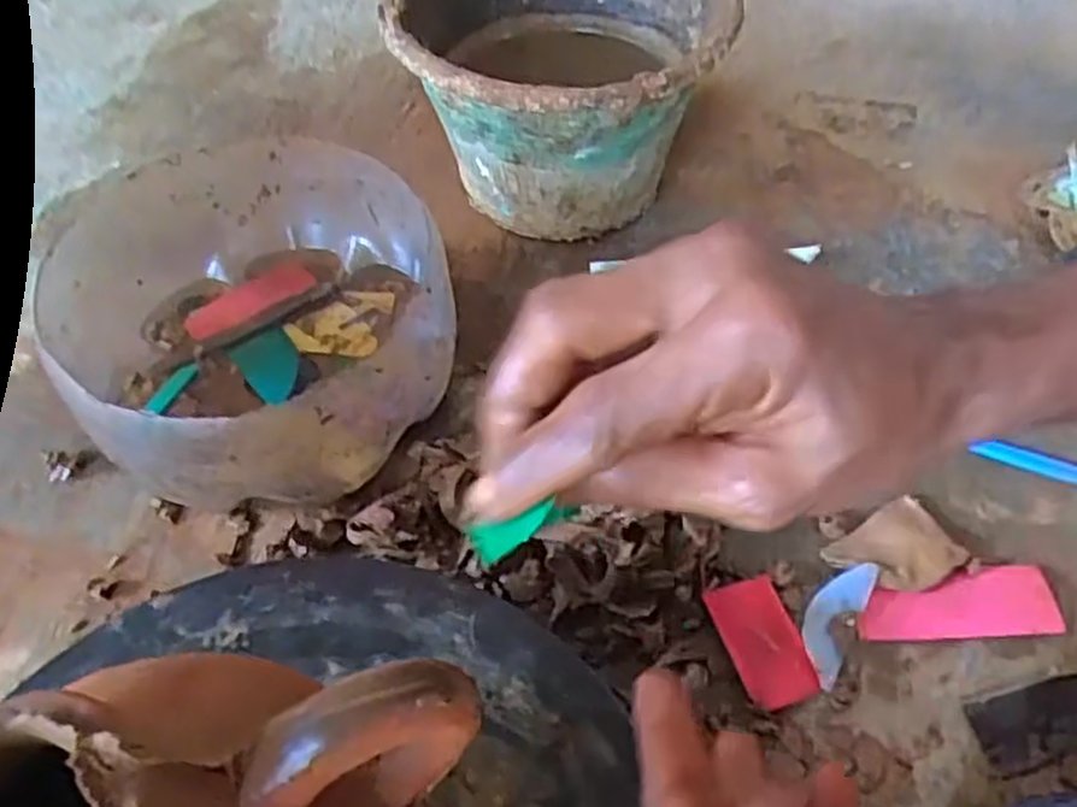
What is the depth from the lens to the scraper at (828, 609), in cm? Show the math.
Edges: (875, 564), (821, 689)
True size across the line of sight ≈ 7.8 cm
Size in pixels = √((875 − 821)² + (689 − 564)²) = 136 px
Focal length ≈ 880 px
Distance = focal length × true size ÷ size in pixels = 880 × 7.8 ÷ 136 = 50.5 cm
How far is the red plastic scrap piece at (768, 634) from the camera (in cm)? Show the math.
Edges: (733, 582), (793, 705)
True size across the line of sight ≈ 7.7 cm
Size in pixels = √((793 − 733)² + (705 − 582)²) = 137 px
Distance = focal length × true size ÷ size in pixels = 880 × 7.7 ÷ 137 = 49.5 cm
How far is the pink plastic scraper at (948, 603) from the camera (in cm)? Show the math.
Edges: (858, 615), (1058, 605)
True size across the line of sight ≈ 11.6 cm
Size in pixels = √((1058 − 858)² + (615 − 605)²) = 200 px
Distance = focal length × true size ÷ size in pixels = 880 × 11.6 ÷ 200 = 51.0 cm
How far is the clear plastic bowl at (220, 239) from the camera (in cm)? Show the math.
Edges: (31, 321), (456, 321)
True size across the line of sight ≈ 27.9 cm
Size in pixels = 456 − 31 = 425 px
Distance = focal length × true size ÷ size in pixels = 880 × 27.9 ÷ 425 = 57.8 cm
